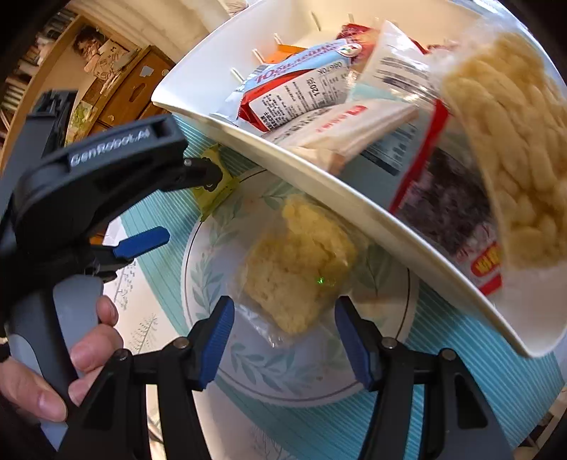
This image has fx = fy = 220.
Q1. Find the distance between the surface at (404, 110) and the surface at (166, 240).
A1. Looks like 20.6 centimetres.

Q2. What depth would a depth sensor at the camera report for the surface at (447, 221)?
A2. About 7.5 centimetres from the camera.

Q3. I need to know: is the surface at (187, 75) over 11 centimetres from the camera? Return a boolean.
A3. True

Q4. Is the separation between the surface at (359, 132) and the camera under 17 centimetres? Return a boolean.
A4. True

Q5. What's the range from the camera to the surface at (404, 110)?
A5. Close to 6.7 centimetres.

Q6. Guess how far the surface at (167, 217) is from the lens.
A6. It's roughly 22.2 centimetres from the lens.

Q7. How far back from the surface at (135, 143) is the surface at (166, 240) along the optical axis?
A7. That's about 11.6 centimetres.

